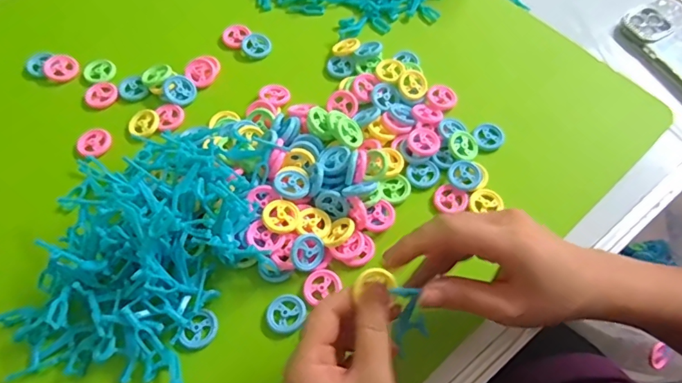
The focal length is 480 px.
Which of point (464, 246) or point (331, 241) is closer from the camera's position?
point (464, 246)

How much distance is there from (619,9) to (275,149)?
1.366 feet

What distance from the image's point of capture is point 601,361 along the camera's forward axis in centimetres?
47.8

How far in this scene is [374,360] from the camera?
11.15 inches

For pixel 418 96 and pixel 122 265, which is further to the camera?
pixel 418 96

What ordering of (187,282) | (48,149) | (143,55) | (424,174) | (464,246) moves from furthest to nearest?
(143,55), (48,149), (424,174), (187,282), (464,246)

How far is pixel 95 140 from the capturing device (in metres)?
0.468

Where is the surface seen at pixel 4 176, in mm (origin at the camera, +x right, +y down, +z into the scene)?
(-292, -13, 463)

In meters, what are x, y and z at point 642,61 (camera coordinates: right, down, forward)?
(0.321, -0.138, 0.477)

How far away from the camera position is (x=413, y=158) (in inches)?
16.98

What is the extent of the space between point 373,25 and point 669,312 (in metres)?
0.388

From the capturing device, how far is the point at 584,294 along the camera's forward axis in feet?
0.953

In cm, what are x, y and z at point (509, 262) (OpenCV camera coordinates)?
(10.3, 4.3, 28.2)

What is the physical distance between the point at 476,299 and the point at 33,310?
0.329m

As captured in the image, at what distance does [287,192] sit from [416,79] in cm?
17.3

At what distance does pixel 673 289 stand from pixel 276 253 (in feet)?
0.977

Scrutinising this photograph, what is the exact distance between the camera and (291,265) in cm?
38.6

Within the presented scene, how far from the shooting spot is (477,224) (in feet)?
0.921

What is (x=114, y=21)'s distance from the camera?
0.550 m

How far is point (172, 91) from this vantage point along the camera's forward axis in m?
0.478

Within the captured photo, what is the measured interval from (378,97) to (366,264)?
0.167 metres

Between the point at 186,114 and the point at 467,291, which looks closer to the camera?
the point at 467,291

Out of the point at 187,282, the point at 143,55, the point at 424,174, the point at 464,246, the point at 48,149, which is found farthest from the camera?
the point at 143,55
